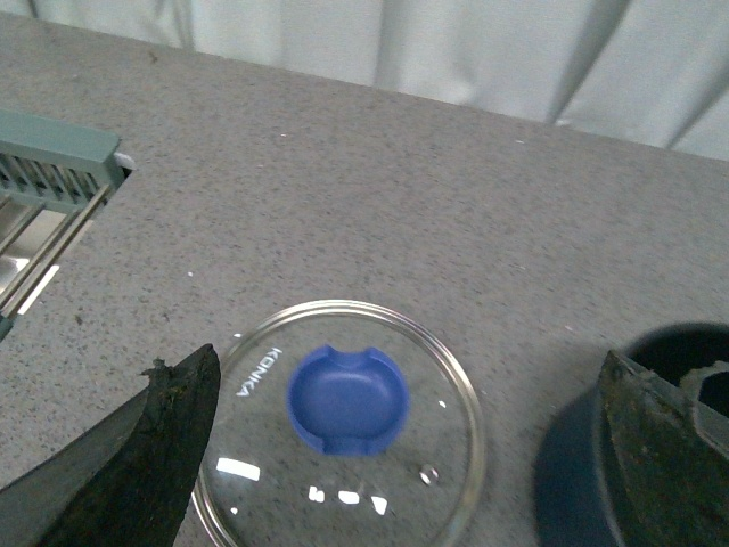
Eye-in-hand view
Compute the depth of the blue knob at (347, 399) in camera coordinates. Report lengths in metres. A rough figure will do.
Around 0.23 m.
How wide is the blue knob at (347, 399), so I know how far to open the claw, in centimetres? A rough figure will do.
Close to 6 cm.
